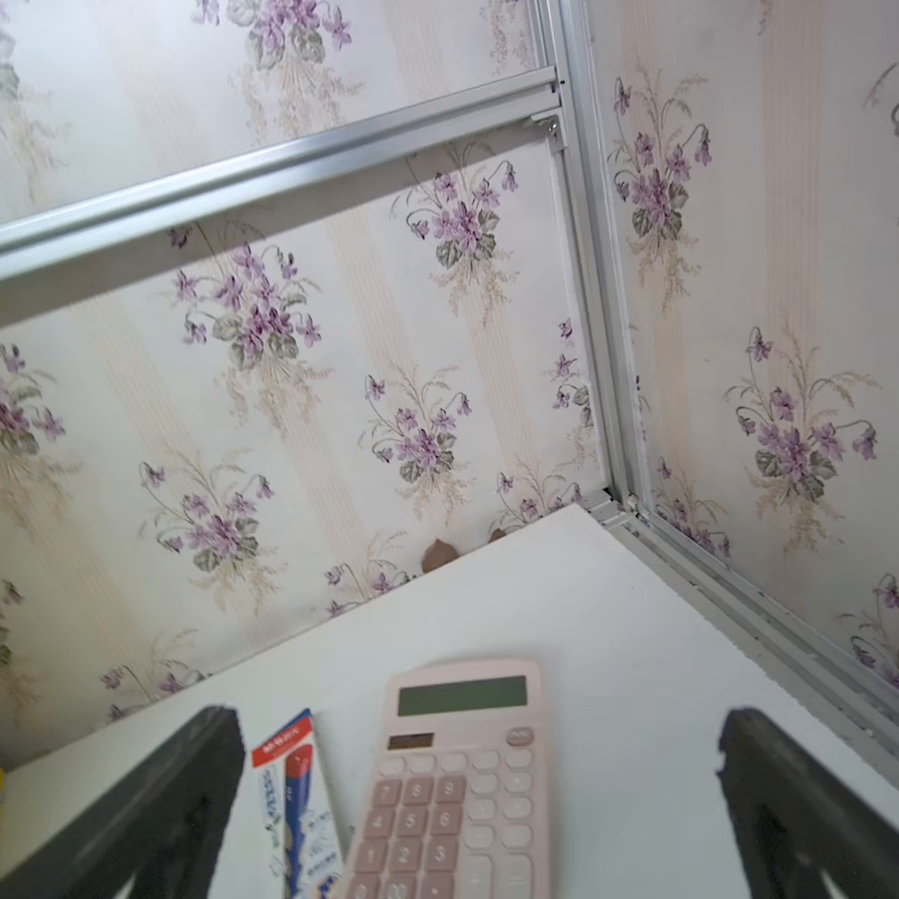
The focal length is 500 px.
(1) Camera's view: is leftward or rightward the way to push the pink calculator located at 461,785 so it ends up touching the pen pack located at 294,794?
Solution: Leftward.
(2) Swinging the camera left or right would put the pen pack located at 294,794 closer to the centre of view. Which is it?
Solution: Left.
